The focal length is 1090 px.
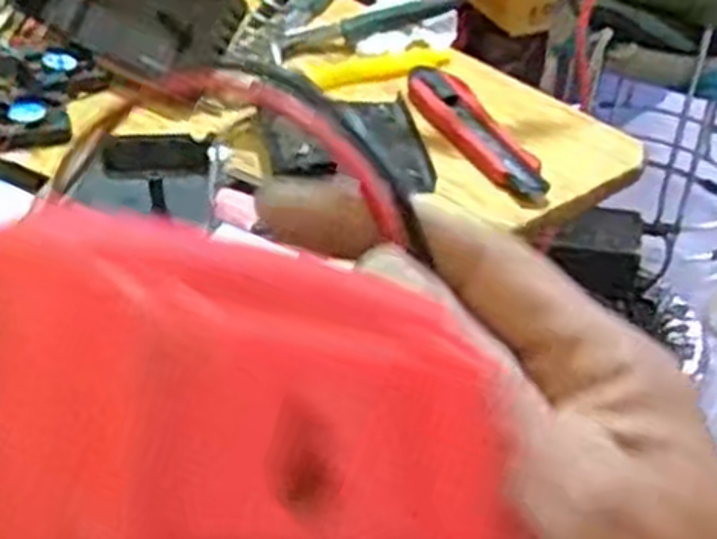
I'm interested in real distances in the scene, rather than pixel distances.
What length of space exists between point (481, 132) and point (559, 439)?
1.599 ft

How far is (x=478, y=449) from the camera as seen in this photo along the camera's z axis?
0.18 m

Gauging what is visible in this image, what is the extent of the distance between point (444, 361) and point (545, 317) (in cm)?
6.2

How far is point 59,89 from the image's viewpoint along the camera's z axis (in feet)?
2.34

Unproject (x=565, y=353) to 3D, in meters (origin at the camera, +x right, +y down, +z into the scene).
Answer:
(0.043, 0.018, 0.232)

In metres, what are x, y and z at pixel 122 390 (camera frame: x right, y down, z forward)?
(-0.029, 0.015, 0.130)

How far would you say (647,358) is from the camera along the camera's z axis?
23.3 centimetres

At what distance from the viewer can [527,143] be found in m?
0.69

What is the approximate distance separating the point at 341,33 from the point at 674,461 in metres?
0.61

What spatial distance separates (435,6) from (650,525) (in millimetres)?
651

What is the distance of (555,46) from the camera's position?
1.43m

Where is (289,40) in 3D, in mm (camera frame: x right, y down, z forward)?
(-51, -163, 785)

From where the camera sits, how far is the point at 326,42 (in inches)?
31.05

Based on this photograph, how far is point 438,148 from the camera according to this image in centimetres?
68.6

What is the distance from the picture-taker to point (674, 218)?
1417mm

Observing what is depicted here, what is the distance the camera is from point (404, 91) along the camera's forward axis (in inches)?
28.90
